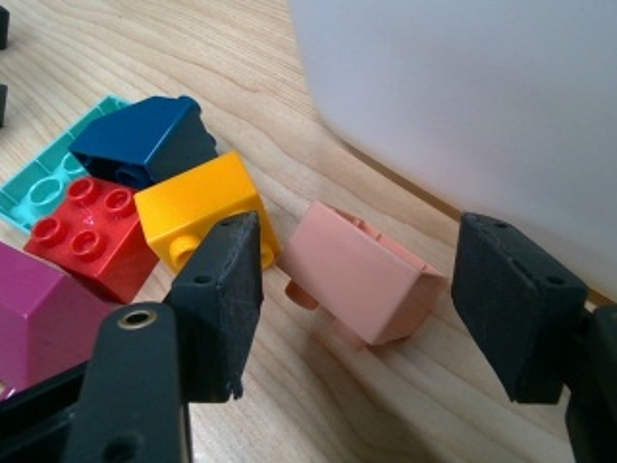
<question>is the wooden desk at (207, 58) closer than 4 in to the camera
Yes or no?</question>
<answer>No</answer>
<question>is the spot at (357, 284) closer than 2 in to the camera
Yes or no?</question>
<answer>No</answer>
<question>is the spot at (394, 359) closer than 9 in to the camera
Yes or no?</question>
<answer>Yes</answer>
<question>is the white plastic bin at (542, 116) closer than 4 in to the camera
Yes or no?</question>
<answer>Yes</answer>
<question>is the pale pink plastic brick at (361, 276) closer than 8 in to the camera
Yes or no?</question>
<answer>Yes</answer>
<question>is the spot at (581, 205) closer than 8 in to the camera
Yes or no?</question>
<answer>Yes</answer>
